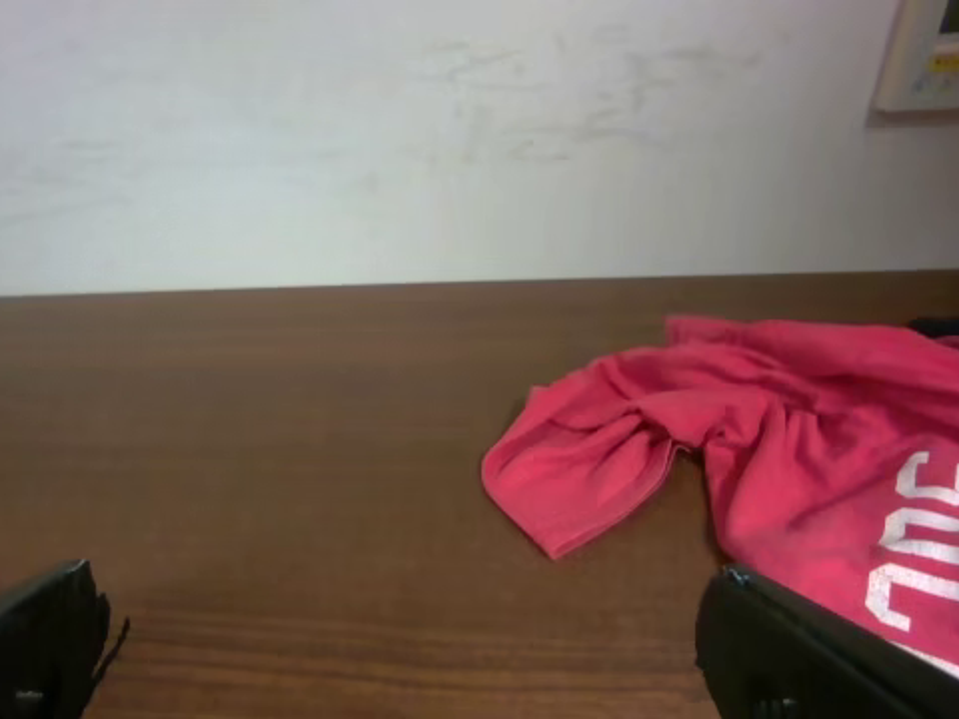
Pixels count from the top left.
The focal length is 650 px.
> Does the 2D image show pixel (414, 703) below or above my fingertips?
Pixel (414, 703) appears below the fingertips in the 2D image.
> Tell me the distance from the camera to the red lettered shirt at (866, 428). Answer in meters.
About 0.329 m from the camera.
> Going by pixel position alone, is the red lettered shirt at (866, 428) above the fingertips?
Yes.
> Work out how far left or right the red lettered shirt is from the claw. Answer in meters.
Estimate: 0.237 m to the right.
